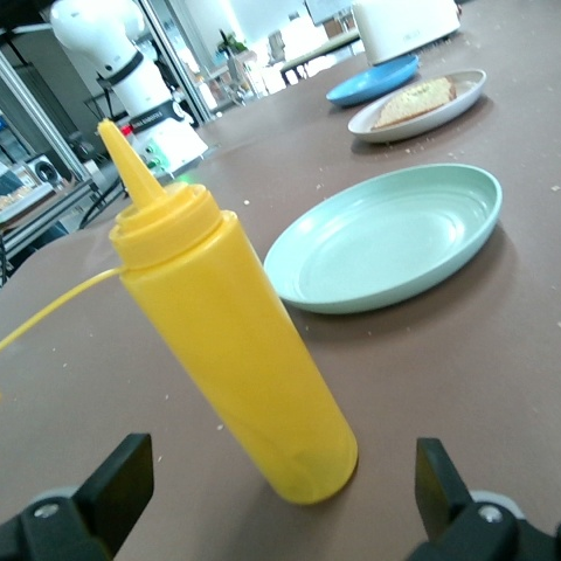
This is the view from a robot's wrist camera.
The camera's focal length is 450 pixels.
Image up/down needed from the tool axis for the mint-green plate at pixel 392,240 ... Up
gripper-frame in-plane end effector move to the yellow squeeze bottle at pixel 240,352 ... 1.8 cm left, 3.4 cm up
the mint-green plate at pixel 392,240 horizontal side vs hand ... Right
